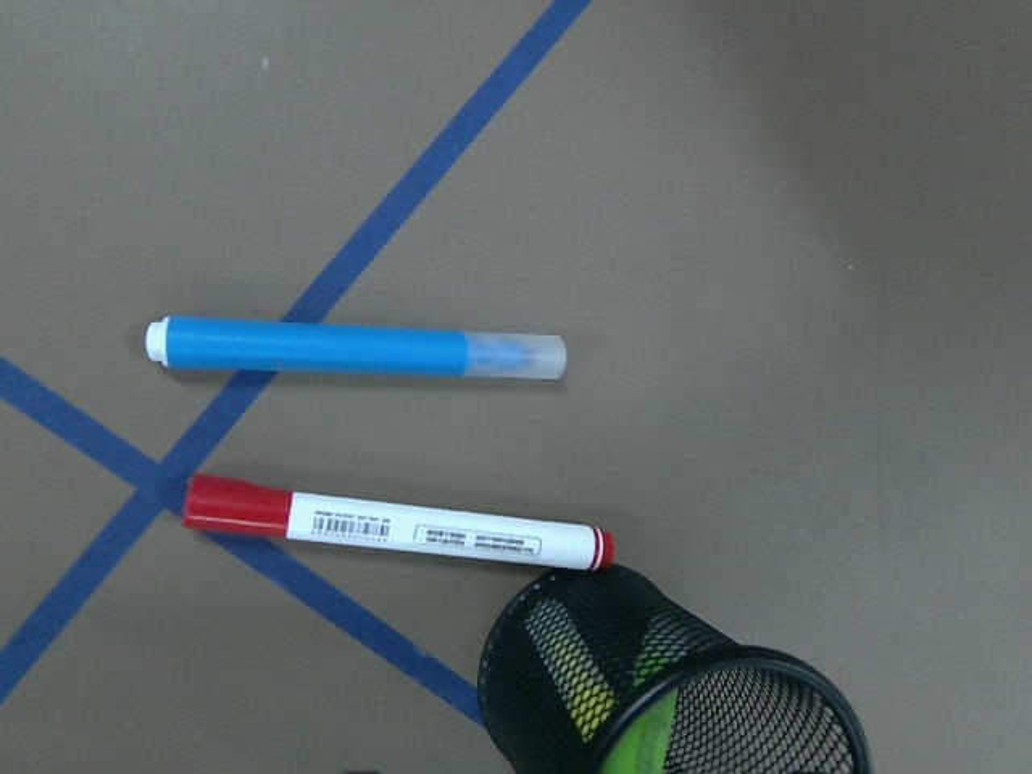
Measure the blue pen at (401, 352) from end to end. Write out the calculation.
Real size: about 13.3 cm
Edges: (145, 341), (564, 360)
Size in the image = sqrt((564 - 145)^2 + (360 - 341)^2) = 419 px
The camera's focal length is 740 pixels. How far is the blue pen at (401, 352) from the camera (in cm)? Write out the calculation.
Depth = focal length * real size / size in the image = 740 * 13.3 / 419 = 23.5 cm
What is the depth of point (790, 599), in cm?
30.5
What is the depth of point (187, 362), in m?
0.23
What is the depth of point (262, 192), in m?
0.24
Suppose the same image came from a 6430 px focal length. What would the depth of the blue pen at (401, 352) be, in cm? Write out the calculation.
Depth = focal length * real size / size in the image = 6430 * 13.3 / 419 = 204.1 cm
